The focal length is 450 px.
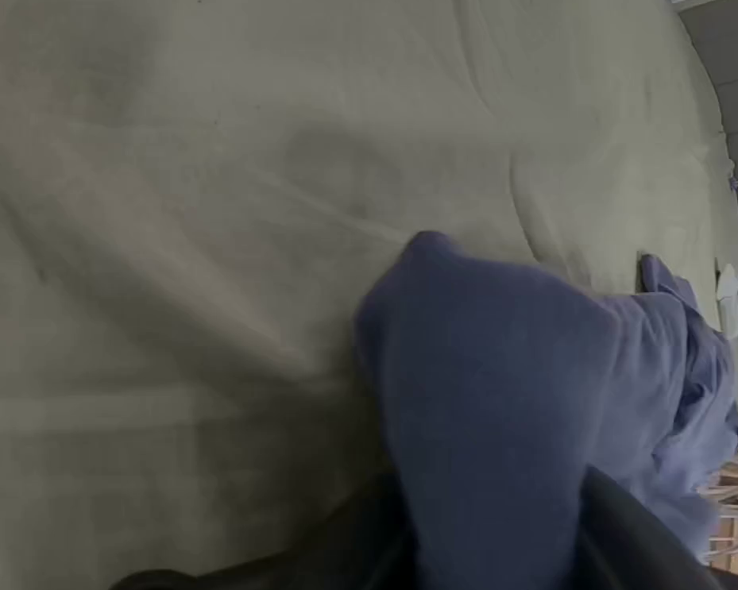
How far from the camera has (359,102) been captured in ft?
0.322

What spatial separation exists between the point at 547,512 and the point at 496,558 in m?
0.013

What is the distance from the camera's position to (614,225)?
0.731ft

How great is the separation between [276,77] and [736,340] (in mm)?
891

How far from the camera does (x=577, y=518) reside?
7.3cm

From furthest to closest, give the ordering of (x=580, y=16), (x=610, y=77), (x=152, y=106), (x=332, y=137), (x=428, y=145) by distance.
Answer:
(x=610, y=77) > (x=580, y=16) > (x=428, y=145) > (x=332, y=137) > (x=152, y=106)

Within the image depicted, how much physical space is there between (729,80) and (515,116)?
1156 mm

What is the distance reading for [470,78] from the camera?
0.132 meters

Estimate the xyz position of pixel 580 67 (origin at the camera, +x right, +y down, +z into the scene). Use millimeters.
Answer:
(113, -129, 210)

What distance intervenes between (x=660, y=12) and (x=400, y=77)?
0.766 metres

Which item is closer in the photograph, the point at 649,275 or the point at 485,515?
the point at 485,515

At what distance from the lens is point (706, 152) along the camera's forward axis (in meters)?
0.597

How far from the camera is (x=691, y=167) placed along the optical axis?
1.545ft

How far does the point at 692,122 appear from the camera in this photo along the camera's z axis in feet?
1.748

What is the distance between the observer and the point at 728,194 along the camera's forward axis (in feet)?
2.312

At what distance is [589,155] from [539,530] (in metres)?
0.196

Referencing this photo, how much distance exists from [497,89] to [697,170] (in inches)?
22.53

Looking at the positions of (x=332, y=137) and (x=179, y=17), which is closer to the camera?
(x=179, y=17)

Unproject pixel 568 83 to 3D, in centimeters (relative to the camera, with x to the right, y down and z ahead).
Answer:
(9.7, -10.8, 19.4)

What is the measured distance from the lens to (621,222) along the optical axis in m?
0.233

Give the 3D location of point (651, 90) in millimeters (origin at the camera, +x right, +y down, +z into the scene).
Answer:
(270, -205, 350)

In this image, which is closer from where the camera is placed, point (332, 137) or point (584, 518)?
point (584, 518)

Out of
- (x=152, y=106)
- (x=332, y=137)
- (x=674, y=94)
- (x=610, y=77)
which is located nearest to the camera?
(x=152, y=106)
